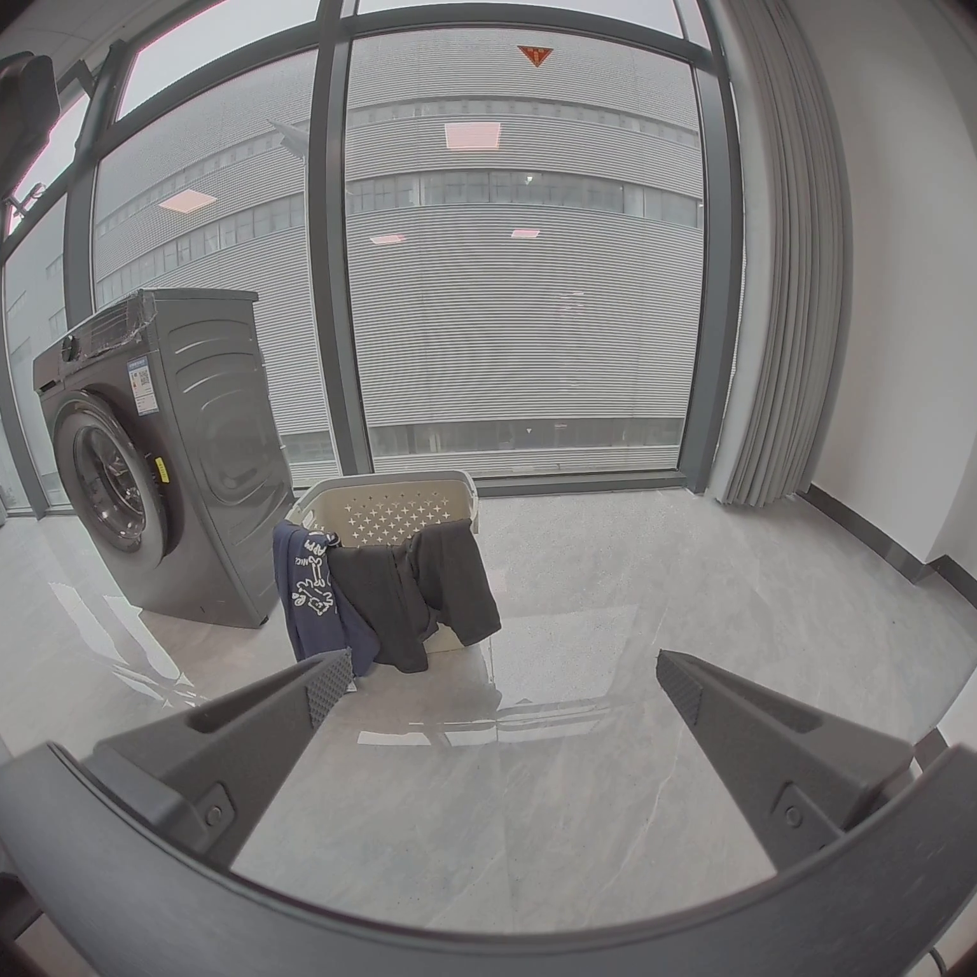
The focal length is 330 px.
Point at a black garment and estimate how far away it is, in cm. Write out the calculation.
Location: (446, 561)
Endpoints: (421, 593), (485, 574)
Span in pixels = sqrt((485 - 421)^2 + (593 - 574)^2) = 67 px
True span: about 12.1 cm
Distance = focal length * true span / span in pixels = 330 * 12.1 / 67 = 59.6 cm
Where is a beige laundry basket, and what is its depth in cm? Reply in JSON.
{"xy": [369, 510], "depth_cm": 78.9}
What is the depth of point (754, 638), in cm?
67.2
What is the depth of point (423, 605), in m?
0.569
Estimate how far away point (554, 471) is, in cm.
147.1
